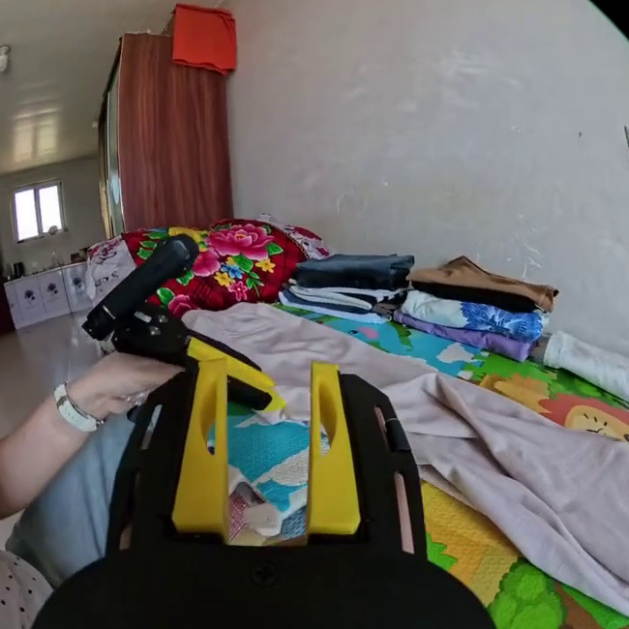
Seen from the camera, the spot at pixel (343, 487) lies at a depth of 0.063 m.
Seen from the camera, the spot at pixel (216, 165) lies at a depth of 1.891 m.
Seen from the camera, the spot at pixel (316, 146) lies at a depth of 1.532 m.
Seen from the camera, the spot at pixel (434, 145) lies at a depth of 1.125 m.
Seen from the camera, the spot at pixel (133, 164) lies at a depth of 1.404 m.
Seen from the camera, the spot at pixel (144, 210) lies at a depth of 1.529 m.
